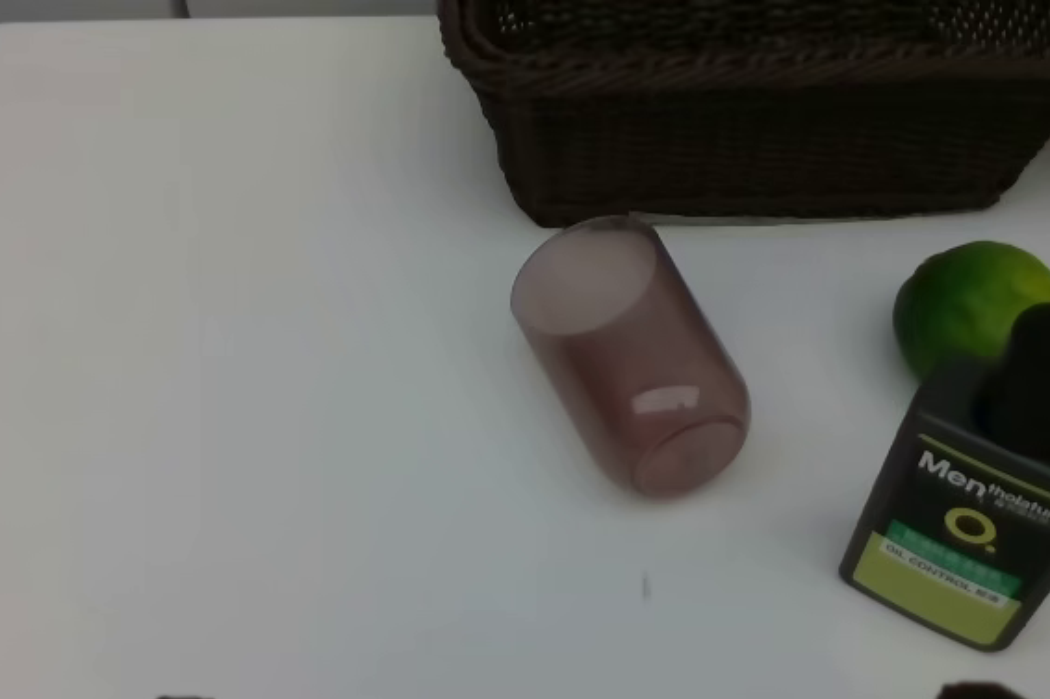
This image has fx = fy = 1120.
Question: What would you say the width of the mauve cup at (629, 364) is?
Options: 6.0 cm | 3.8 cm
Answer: 6.0 cm

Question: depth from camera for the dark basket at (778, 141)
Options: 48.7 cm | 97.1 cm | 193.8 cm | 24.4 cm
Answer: 48.7 cm

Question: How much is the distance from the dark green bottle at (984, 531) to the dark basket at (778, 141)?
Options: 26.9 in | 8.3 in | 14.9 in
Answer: 8.3 in

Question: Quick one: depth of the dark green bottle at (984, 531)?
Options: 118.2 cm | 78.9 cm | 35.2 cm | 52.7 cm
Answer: 35.2 cm

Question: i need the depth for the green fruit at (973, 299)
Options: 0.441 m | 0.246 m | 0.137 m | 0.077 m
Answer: 0.441 m

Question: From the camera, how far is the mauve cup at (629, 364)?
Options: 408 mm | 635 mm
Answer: 408 mm

